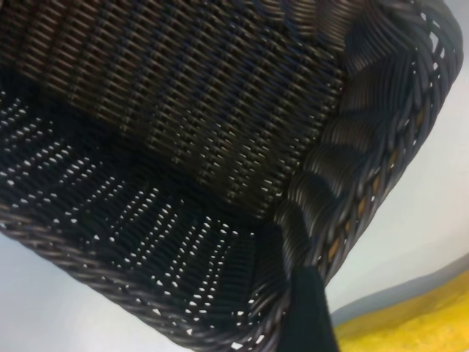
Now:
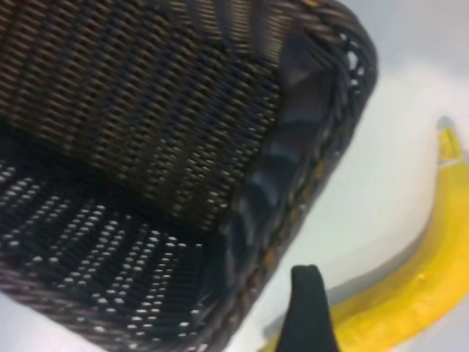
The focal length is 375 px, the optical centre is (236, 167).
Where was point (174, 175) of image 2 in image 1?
[228, 161]
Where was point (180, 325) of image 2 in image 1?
[237, 314]
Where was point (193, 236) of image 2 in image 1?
[246, 224]
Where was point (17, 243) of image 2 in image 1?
[77, 221]
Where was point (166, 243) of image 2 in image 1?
[220, 230]
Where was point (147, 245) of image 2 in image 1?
[202, 230]
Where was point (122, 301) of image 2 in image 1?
[178, 285]
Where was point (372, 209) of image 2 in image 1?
[439, 205]
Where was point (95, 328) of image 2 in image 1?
[153, 311]
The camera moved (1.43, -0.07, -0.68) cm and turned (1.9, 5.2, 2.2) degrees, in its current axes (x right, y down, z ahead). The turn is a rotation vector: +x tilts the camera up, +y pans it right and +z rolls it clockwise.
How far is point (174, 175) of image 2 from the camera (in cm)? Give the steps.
Same point in image 1: (228, 161)
Lens distortion: small
With the camera's turn undone = (228, 161) rotated by (-1.9, -5.2, -2.2) degrees = (194, 174)
Shift in x = 194 − 174 = 20 px
Pixels from centre = 194 − 236 = -42 px
Depth = (focal length × move right − pixels from centre × move ahead) / shift = (375 × 1.43 − (-42) × (-0.68)) / 20 = (536.25 − 28.56) / 20 = 507.69 / 20 = 25.4 cm
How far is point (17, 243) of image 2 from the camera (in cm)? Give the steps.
Same point in image 1: (77, 221)
Lens distortion: small
With the camera's turn undone = (77, 221) rotated by (-1.9, -5.2, -2.2) degrees = (37, 244)
Shift in x = 37 − 17 = 20 px
Pixels from centre = 37 − 236 = -199 px
Depth = (focal length × move right − pixels from centre × move ahead) / shift = (375 × 1.43 − (-199) × (-0.68)) / 20 = (536.25 − 135.32) / 20 = 400.93 / 20 = 20.0 cm
